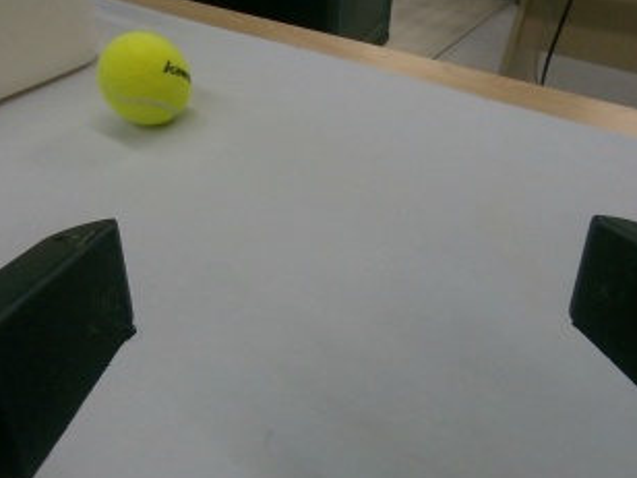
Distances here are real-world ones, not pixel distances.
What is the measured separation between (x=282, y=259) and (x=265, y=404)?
0.277 ft

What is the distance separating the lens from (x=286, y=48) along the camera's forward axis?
1.550ft

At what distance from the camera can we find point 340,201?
287 mm

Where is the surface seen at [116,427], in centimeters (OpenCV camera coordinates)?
(-8.2, 7.7, 18.1)

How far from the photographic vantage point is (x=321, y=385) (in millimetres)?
194

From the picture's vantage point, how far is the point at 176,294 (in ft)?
0.760

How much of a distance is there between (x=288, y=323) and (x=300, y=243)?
2.25 inches

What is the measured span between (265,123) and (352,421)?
0.250 metres

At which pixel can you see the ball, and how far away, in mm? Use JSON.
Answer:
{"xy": [145, 77], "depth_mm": 314}

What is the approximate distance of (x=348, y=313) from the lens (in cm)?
22.2

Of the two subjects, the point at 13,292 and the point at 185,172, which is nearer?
the point at 13,292

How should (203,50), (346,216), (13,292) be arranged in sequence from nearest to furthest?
(13,292)
(346,216)
(203,50)

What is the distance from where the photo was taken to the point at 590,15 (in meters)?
1.345

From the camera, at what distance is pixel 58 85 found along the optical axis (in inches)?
15.98

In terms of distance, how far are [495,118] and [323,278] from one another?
0.223 meters

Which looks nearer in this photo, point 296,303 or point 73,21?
point 296,303

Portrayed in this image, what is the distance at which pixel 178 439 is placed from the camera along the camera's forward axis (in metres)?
0.177

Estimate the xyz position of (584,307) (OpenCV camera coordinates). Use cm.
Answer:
(5.1, 1.3, 8.6)
